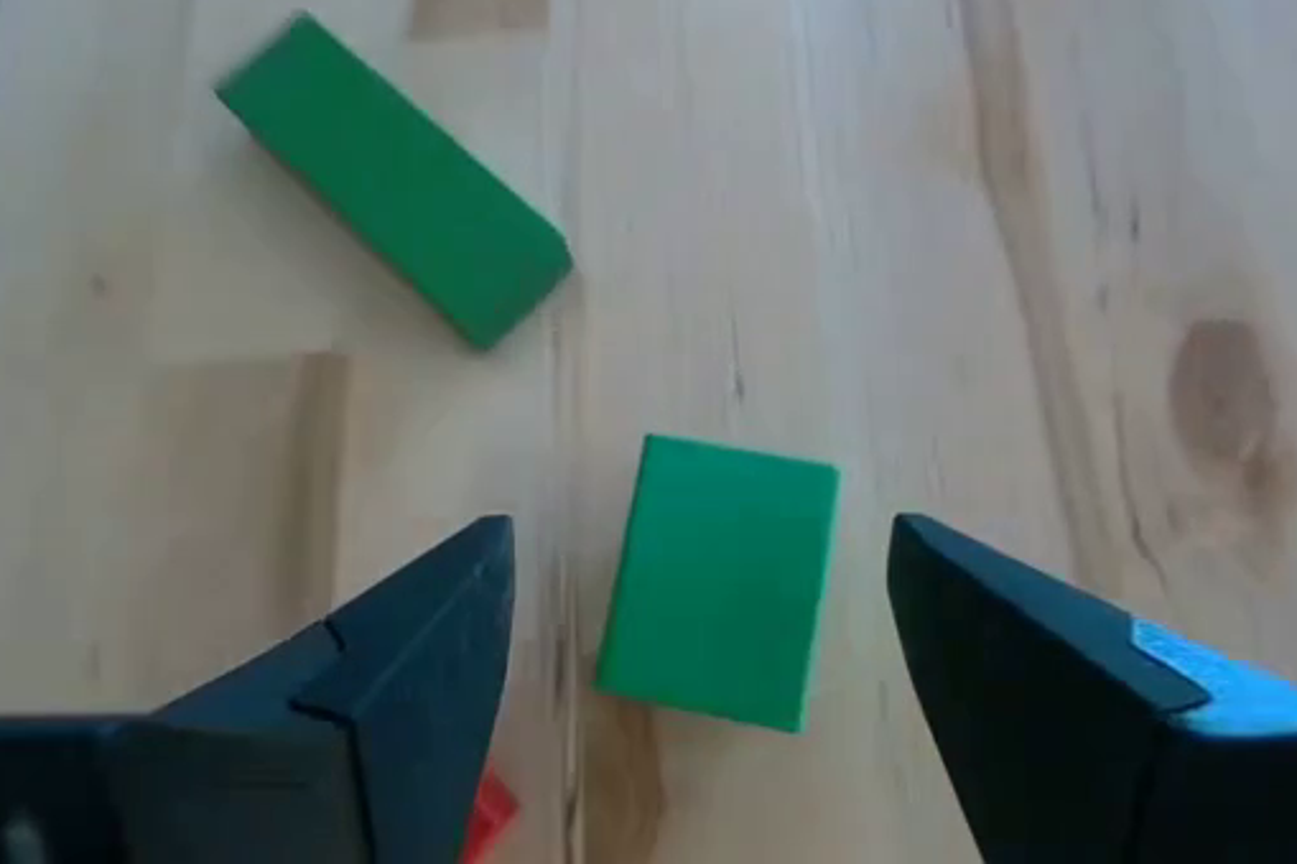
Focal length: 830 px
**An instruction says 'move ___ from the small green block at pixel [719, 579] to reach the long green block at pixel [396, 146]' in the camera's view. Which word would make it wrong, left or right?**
Right

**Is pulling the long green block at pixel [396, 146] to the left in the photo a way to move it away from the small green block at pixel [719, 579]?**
Yes

